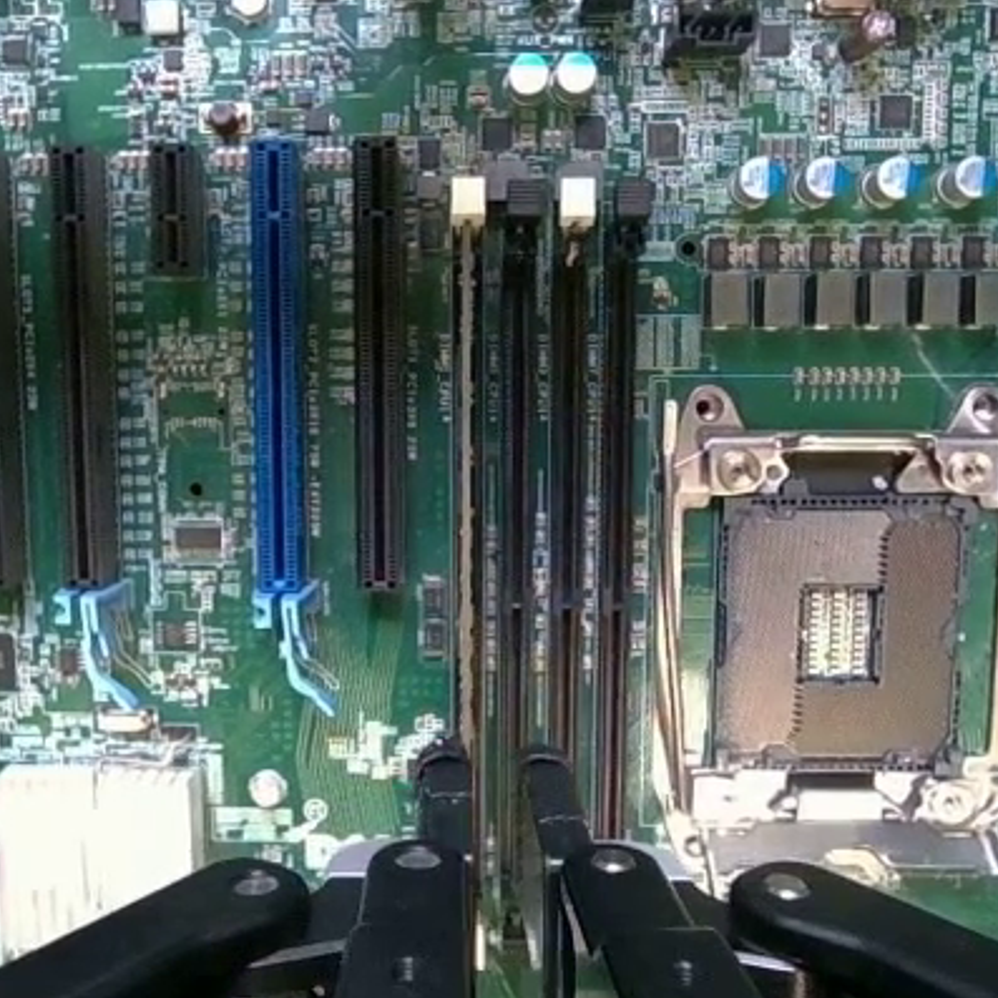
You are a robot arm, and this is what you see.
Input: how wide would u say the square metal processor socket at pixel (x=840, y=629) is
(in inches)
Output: 1.9 in
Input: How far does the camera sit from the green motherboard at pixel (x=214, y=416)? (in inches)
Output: 8.2 in
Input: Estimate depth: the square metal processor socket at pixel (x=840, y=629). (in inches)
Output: 8.1 in
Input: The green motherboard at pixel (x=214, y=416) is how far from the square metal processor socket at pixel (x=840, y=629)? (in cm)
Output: 13.9 cm
